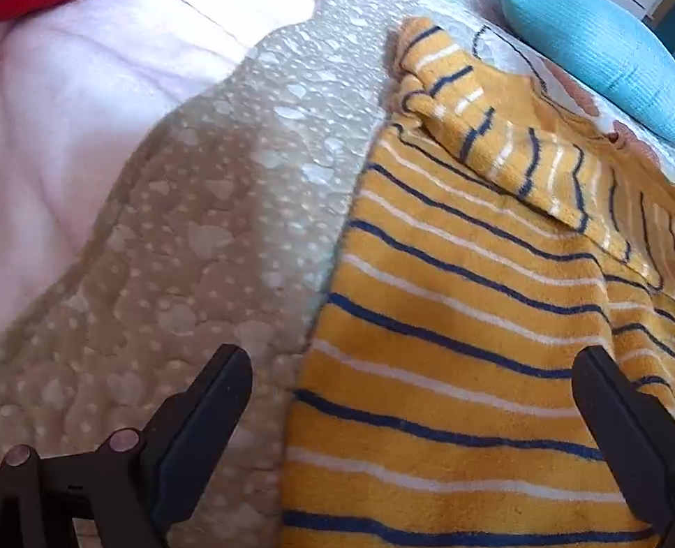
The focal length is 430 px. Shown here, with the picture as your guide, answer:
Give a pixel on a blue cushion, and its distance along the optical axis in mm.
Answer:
[600,48], 446 mm

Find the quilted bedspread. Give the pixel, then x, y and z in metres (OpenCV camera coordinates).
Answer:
[195, 209], at (-0.059, -0.025, 0.169)

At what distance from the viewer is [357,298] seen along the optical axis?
0.549 feet

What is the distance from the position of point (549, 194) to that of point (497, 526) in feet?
0.639

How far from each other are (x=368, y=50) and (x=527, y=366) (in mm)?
275

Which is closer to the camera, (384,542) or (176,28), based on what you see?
(384,542)

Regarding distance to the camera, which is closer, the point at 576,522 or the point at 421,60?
the point at 576,522

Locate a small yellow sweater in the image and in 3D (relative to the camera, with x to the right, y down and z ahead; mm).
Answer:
[475, 334], at (58, 27, 175)

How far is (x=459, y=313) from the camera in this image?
0.179 m

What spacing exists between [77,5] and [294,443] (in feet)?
1.070

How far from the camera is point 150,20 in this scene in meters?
0.250

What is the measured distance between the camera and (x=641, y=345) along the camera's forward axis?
0.191m

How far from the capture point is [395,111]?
260 mm

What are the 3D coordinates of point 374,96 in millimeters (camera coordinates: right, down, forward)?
(23, -119, 271)

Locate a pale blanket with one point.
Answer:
(0, 125)

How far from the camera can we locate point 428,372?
0.159 m

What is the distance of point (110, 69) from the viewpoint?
0.203 meters

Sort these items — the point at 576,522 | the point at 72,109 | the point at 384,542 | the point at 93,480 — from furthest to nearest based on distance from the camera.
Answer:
the point at 72,109 > the point at 576,522 > the point at 384,542 > the point at 93,480

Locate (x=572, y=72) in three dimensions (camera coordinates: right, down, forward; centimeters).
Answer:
(33.3, -28.9, 50.2)

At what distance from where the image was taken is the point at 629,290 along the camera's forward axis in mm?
223

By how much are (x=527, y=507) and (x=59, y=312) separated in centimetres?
17.4
